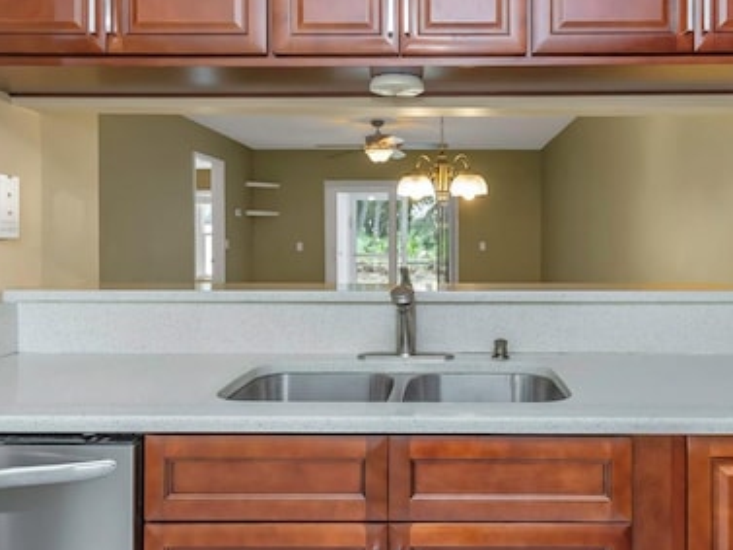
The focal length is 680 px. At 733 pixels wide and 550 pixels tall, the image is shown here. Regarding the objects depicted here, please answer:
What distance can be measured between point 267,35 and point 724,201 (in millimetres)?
2008

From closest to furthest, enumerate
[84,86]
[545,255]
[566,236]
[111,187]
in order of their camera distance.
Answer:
[84,86]
[111,187]
[566,236]
[545,255]

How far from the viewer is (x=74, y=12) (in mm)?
1513

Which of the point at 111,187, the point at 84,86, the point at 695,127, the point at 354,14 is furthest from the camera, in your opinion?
the point at 111,187

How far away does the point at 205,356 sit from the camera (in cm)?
189

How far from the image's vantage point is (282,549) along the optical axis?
129cm

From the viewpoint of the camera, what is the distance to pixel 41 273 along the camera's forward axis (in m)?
2.10

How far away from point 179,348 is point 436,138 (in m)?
5.79

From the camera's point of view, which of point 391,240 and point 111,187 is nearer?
point 111,187

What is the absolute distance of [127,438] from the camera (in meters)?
1.30

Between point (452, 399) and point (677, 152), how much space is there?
2.15m

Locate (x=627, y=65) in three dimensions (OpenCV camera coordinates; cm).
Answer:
(59, -47, 147)

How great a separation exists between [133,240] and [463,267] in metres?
5.08

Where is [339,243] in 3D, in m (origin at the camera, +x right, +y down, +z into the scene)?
(-0.34, -0.41, 8.80)

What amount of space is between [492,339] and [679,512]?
0.72 meters

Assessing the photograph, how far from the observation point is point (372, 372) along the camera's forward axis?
1.84 metres

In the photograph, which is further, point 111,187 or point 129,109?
point 111,187

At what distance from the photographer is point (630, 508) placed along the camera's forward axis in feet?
4.14

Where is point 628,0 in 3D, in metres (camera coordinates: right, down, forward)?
(0.58, -0.61, 1.44)

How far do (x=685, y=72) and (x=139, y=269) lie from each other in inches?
146

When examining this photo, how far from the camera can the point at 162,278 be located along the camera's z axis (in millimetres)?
4915

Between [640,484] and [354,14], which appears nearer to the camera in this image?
[640,484]

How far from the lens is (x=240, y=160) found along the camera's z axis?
25.5ft
